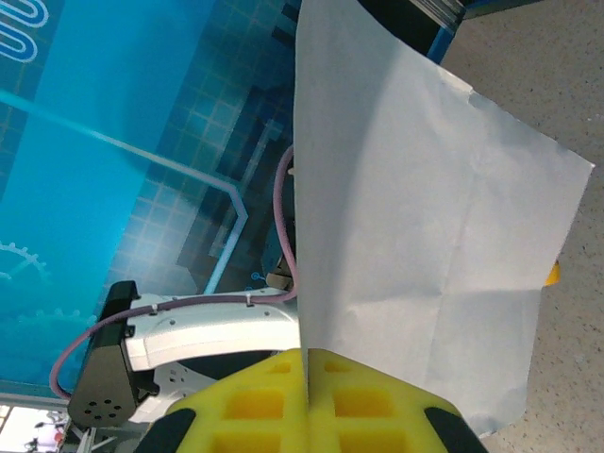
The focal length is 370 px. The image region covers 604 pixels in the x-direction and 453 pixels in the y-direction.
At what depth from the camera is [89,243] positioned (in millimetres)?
665

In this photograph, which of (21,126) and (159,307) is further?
(21,126)

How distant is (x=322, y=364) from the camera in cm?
8.0

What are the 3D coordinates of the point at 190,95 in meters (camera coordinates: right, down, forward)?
(-0.198, -0.236, 0.644)

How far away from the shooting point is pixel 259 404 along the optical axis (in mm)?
72

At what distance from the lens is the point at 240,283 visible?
0.795m

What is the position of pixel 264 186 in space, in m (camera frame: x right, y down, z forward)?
(-0.077, -0.088, 0.742)

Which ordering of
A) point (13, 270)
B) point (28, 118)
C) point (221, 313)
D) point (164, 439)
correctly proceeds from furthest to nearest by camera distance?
point (13, 270) → point (28, 118) → point (221, 313) → point (164, 439)

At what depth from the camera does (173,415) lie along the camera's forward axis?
62 millimetres

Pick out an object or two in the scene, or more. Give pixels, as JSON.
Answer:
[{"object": "sheet", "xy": [415, 245]}]

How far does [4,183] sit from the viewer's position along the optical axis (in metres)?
0.592

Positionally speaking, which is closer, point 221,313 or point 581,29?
point 221,313

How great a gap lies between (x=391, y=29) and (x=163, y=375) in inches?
28.52

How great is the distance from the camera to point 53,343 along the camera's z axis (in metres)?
0.701

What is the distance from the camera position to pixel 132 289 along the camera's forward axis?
0.407 m

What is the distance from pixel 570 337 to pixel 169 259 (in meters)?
0.643

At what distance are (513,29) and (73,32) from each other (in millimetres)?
681

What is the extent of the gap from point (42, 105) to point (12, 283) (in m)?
0.316
